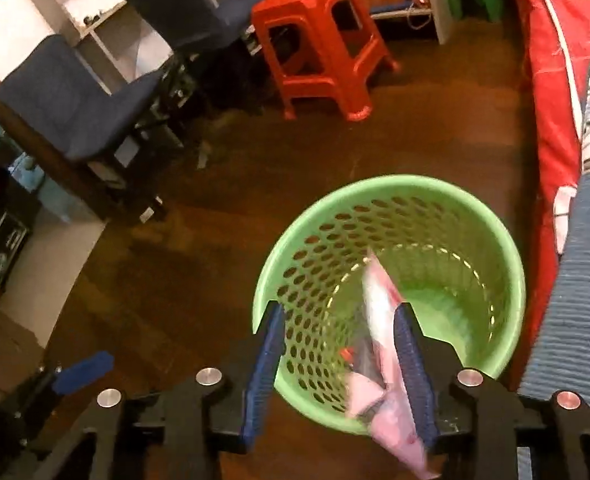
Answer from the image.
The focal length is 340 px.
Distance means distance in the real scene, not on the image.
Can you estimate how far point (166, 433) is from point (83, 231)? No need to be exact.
approx. 6 ft
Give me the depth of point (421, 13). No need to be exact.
approx. 4 ft
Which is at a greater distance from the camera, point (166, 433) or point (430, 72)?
point (430, 72)
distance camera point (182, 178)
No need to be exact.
approx. 5 ft
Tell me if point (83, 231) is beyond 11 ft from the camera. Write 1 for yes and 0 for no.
0
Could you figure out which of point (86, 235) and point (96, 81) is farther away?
point (86, 235)
